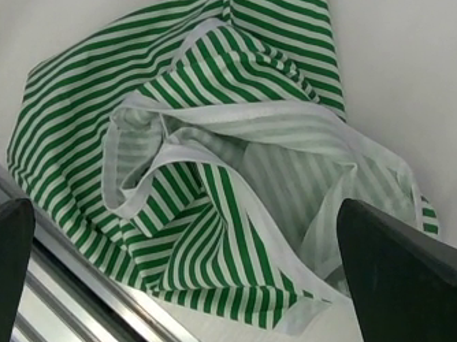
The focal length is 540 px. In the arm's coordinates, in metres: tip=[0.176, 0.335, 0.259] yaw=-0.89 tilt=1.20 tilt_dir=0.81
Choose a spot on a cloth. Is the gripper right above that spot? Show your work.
Cloth: at (186, 145)
Going straight down, the gripper lands at: (286, 263)
Error right in the picture ≈ -0.053 m
Error up in the picture ≈ 0.070 m
Picture right, in the arm's axes = (cos(yaw), sin(yaw)) = (cos(-0.89), sin(-0.89)) = (0.629, -0.777)
Picture up, in the arm's axes = (-sin(yaw), cos(yaw)) = (0.777, 0.629)
Move = error right · picture right + error up · picture up = -0.053 · (0.629, -0.777) + 0.070 · (0.777, 0.629) = (0.021, 0.085) m
Goal = tip + move = (0.176, 0.335) + (0.021, 0.085) = (0.197, 0.420) m
Distance to move = √(0.021² + 0.085²) = 0.088 m
Lined up (within 0.02 m)? 0.088 ≥ 0.02, so no
